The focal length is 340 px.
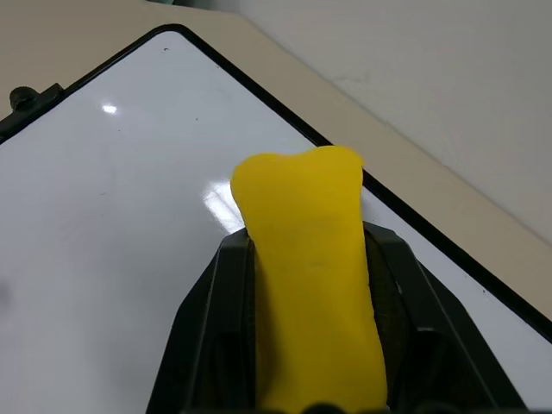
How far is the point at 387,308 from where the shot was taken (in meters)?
0.07

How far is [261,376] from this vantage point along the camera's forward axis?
7.9cm

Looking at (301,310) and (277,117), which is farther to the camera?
(277,117)

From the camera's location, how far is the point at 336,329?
0.08 metres

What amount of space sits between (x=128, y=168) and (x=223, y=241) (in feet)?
0.17

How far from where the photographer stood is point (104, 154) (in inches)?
4.91

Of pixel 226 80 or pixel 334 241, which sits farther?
pixel 226 80

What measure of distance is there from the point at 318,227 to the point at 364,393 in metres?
0.04

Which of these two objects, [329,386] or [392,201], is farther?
[392,201]

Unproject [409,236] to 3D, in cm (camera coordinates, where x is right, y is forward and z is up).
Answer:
(4.2, 10.3, -0.9)

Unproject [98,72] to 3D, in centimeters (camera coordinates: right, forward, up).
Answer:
(-6.9, 13.5, 5.4)

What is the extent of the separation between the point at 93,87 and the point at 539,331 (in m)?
0.17

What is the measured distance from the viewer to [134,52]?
13.6cm

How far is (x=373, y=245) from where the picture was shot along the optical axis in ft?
0.28

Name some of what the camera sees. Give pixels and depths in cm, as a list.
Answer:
- eraser [305, 258]: 8.4 cm

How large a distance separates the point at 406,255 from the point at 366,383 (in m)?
0.03

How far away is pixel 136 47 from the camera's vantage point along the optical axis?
13.7 centimetres

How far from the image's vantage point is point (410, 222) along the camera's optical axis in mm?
107
